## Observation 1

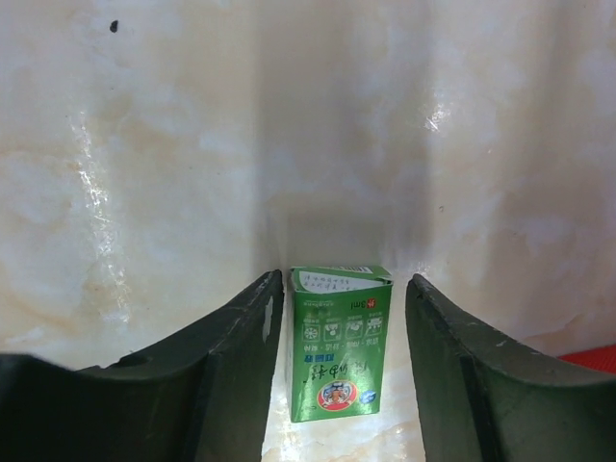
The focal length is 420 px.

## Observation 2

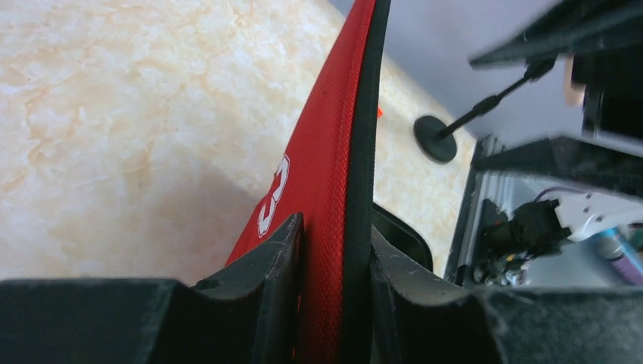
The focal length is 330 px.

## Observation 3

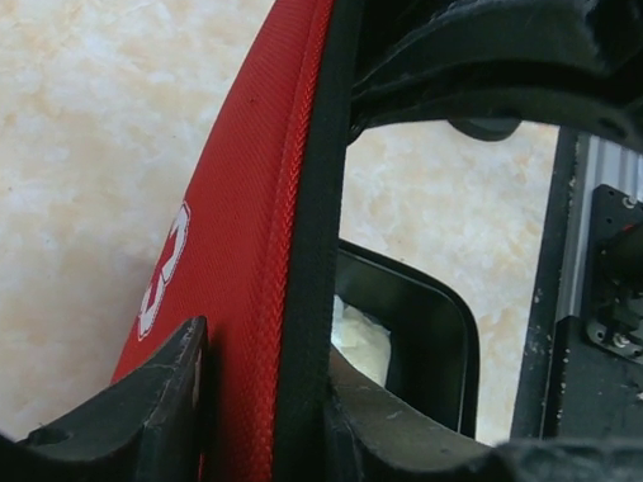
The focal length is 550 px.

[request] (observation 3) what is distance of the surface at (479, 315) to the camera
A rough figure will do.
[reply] roughly 52 cm
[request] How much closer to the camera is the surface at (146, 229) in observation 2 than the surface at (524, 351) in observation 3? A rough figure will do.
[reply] 17 cm
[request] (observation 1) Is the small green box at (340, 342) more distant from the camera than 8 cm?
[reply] yes
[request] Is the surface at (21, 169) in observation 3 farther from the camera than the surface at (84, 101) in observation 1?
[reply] yes
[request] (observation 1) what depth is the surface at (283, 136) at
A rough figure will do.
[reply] roughly 13 cm
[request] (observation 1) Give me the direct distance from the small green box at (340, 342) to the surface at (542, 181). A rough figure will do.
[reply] roughly 10 cm
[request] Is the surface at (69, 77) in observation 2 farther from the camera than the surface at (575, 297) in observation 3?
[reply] no
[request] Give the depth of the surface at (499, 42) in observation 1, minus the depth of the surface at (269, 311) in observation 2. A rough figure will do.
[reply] 6 cm
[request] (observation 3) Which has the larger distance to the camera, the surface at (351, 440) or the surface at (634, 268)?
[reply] the surface at (634, 268)
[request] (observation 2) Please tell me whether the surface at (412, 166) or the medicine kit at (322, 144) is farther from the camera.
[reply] the surface at (412, 166)
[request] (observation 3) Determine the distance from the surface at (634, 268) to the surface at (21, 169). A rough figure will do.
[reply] roughly 56 cm
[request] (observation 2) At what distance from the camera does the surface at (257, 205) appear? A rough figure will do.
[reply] roughly 42 cm
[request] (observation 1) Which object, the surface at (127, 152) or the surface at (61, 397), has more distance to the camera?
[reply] the surface at (127, 152)
